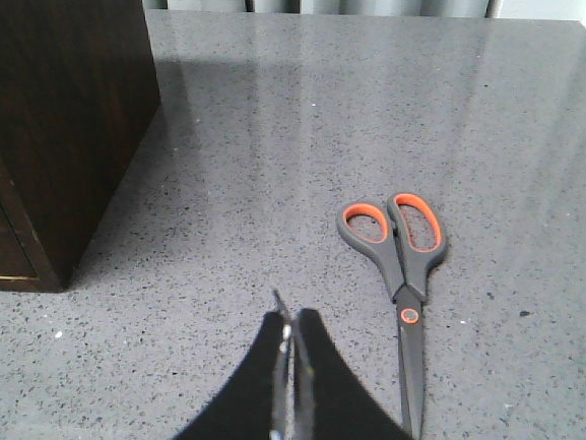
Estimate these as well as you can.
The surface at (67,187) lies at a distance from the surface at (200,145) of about 15.3 centimeters.
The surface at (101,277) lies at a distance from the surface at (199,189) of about 11.0 centimeters.
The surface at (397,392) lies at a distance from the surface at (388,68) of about 40.0 centimeters.
